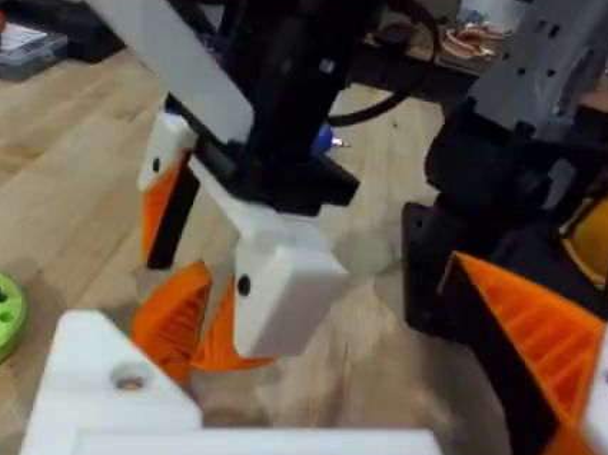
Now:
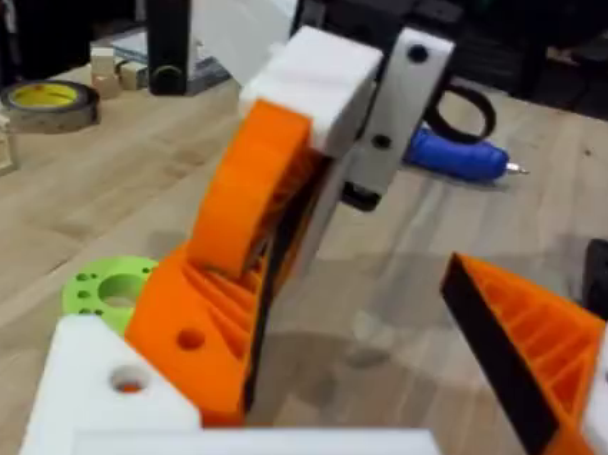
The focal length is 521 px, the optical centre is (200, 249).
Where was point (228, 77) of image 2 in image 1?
[57, 62]
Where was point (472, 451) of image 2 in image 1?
[328, 415]
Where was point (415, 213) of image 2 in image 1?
hidden
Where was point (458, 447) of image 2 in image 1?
[315, 414]
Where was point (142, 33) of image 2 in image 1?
out of view
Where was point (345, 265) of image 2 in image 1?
[196, 250]
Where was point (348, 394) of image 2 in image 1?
[210, 381]
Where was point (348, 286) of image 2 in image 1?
hidden
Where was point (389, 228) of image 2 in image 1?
hidden
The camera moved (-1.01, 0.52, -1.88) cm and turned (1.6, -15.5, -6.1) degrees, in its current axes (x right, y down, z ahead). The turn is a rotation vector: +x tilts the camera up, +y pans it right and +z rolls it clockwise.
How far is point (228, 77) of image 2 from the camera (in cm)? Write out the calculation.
In image 1: (57, 62)
Lens distortion: small
With the camera's turn undone = (57, 62) rotated by (-1.6, 15.5, 6.1) degrees = (221, 78)
Disparity in x = 221 − 228 = -7 px, too small to triangulate
Depth ≈ 80.0 cm
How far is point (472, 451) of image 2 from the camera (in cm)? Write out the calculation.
In image 1: (328, 415)
Lens distortion: small
With the camera's turn undone = (328, 415) rotated by (-1.6, 15.5, 6.1) degrees = (472, 473)
Disparity in y = 473 − 451 = 22 px
Pixels from centre = 473 − 249 = 224 px
Depth = (focal length × move down − pixels from centre × move ahead) / disparity = (521 × 0.52 − 224 × (-1.88)) / 22 = (270.92 − (-421.12)) / 22 = 692.04 / 22 = 31.5 cm
